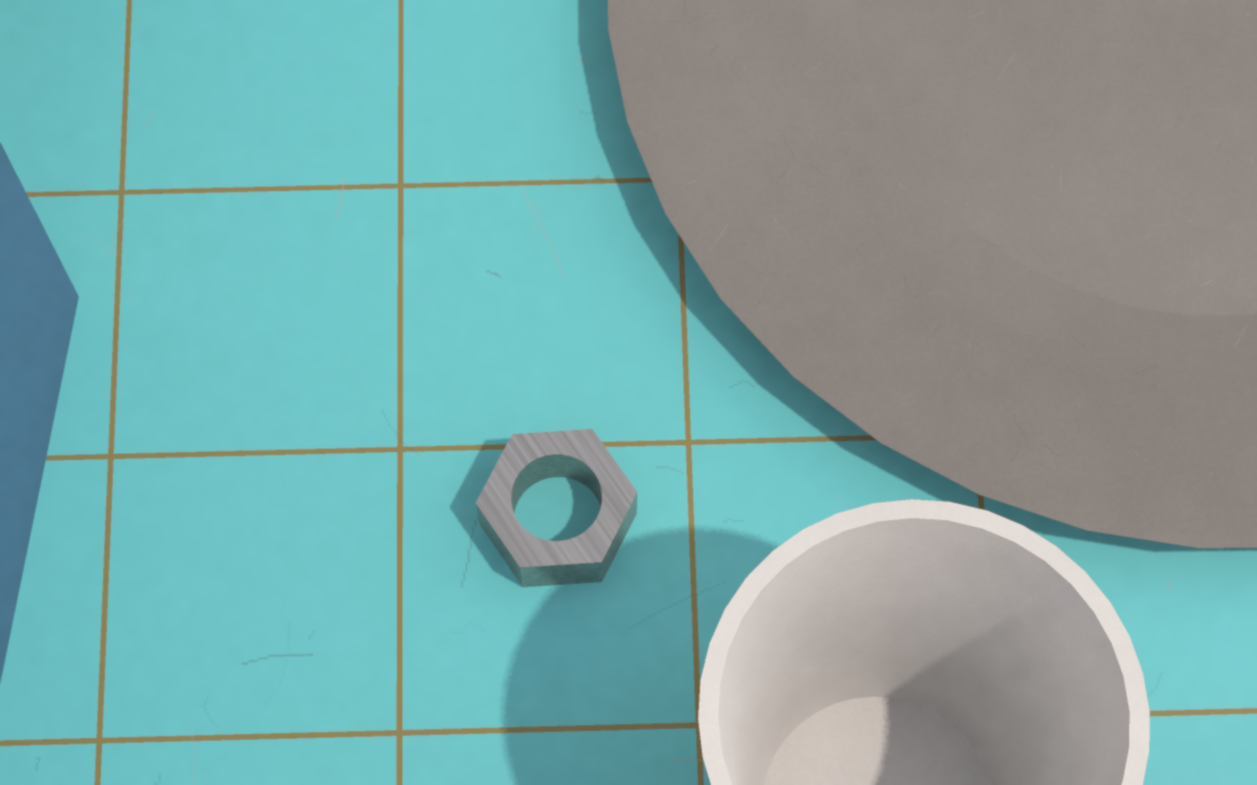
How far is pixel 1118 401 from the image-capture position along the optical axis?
1.641 ft

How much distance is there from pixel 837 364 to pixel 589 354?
0.160 feet

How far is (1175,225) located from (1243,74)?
36mm

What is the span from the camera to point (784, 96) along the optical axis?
0.522 m

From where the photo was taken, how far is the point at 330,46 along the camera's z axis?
21.13 inches

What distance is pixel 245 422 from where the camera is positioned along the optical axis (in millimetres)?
510

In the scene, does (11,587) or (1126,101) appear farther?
(1126,101)

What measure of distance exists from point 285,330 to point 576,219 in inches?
2.39

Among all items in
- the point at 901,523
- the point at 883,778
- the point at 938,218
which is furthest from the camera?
the point at 938,218

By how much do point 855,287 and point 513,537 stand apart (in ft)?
0.266

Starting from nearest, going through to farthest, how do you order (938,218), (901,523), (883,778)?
(901,523) < (883,778) < (938,218)

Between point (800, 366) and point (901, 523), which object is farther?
point (800, 366)

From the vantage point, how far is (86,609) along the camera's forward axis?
49.7 cm

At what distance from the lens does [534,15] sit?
0.539 m

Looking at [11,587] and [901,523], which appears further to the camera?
[11,587]

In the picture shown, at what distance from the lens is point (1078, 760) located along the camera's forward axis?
0.433m

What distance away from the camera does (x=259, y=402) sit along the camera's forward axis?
1.676ft

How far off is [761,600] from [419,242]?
13.5 centimetres

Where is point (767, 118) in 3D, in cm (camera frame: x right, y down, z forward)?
(2.7, -5.3, 52.0)

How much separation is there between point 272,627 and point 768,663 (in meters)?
0.103

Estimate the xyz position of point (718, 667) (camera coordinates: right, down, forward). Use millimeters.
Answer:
(14, 42, 411)

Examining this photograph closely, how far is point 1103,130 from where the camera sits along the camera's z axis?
20.73 inches

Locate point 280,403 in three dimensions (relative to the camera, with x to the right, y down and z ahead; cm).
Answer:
(-6.6, 0.2, 51.1)
